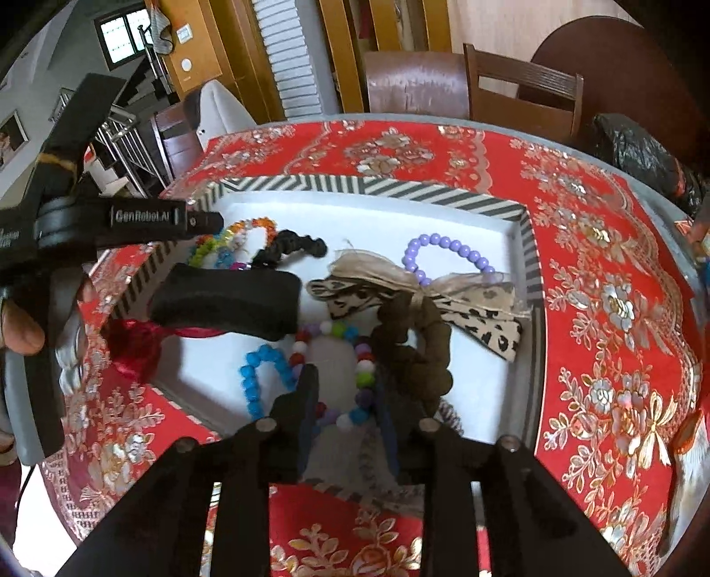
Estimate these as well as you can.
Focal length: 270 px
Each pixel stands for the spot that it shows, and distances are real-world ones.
The straight-line distance between the spot at (428, 304) and the spot at (343, 460) is 0.101 metres.
Subtracting the depth of the spot at (480, 352) from that of the spot at (257, 219) gives 0.112 metres.
Between the spot at (343, 460) and the spot at (428, 304), the lens is nearest to the spot at (343, 460).
Out of the spot at (113, 275) and the spot at (494, 198), the one further from the camera is the spot at (113, 275).
The spot at (450, 393) has a depth from the camera of 0.143 metres.
